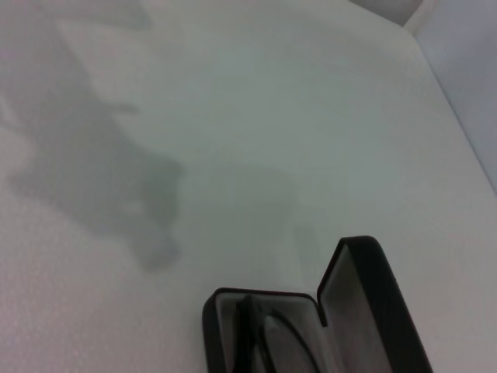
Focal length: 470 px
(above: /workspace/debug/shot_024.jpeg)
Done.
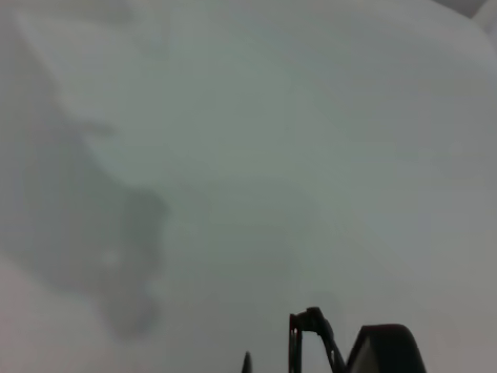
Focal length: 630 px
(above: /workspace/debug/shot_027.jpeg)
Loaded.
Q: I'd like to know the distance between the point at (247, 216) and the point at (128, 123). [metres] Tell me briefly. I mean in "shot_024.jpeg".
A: About 0.091 metres.
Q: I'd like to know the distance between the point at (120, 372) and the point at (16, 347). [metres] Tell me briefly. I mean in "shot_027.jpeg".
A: roughly 0.049 metres
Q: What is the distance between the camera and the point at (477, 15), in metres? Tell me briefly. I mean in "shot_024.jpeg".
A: About 0.549 metres.
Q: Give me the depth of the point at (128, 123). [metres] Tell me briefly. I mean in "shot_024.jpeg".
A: Roughly 0.287 metres.
